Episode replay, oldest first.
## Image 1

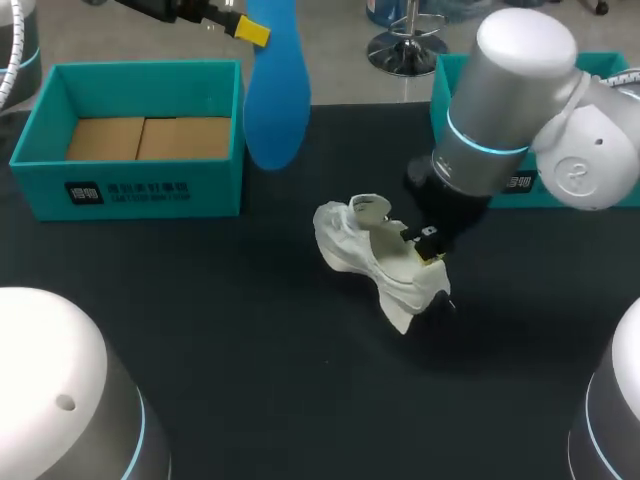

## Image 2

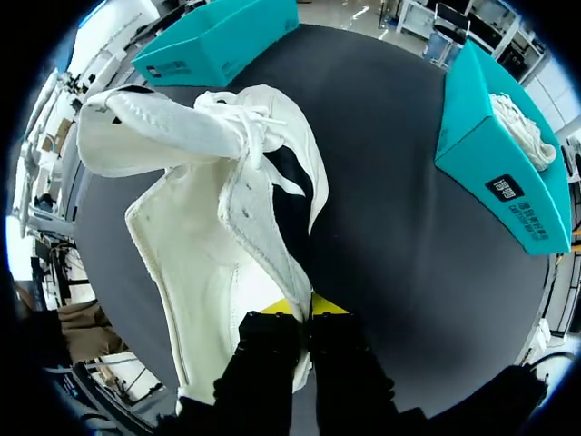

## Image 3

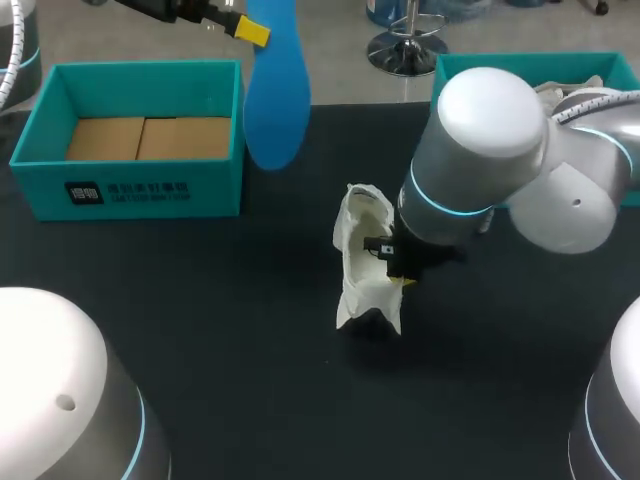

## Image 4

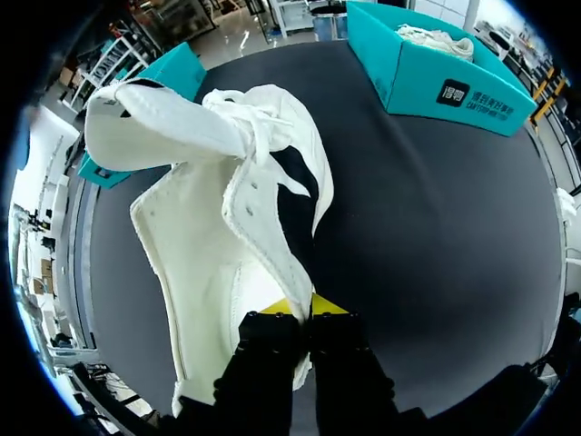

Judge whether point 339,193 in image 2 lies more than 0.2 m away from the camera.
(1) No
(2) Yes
(2) Yes
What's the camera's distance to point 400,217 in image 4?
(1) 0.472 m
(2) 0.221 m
(2) 0.221 m
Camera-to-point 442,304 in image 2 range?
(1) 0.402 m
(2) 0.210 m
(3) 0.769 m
(2) 0.210 m
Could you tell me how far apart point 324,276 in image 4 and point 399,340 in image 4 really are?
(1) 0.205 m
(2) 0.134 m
(2) 0.134 m
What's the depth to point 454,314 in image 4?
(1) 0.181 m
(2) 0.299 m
(1) 0.181 m
